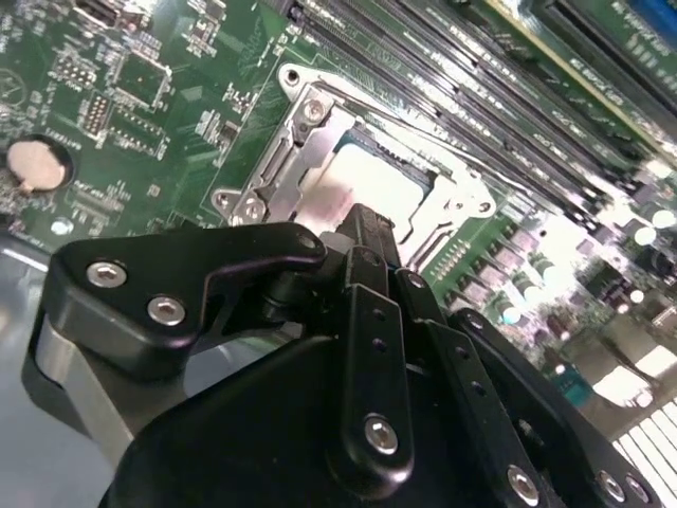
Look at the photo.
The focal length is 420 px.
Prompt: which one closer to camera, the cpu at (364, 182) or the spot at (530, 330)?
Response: the cpu at (364, 182)

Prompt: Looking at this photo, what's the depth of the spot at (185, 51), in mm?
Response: 148 mm

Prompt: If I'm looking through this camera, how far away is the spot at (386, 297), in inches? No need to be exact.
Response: 4 in

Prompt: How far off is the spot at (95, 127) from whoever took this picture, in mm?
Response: 159 mm

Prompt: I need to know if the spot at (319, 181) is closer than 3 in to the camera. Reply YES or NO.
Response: NO

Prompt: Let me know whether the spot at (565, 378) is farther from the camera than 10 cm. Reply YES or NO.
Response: YES

